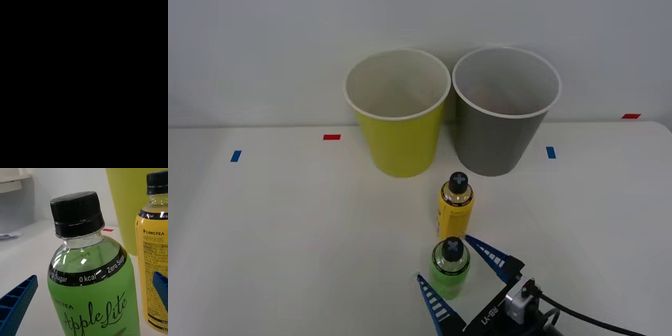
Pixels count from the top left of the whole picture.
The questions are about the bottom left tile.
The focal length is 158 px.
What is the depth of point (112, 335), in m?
0.100
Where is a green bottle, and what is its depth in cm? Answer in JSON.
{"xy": [94, 292], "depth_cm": 8.8}
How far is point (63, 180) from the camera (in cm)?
69.8
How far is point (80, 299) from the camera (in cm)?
8.9
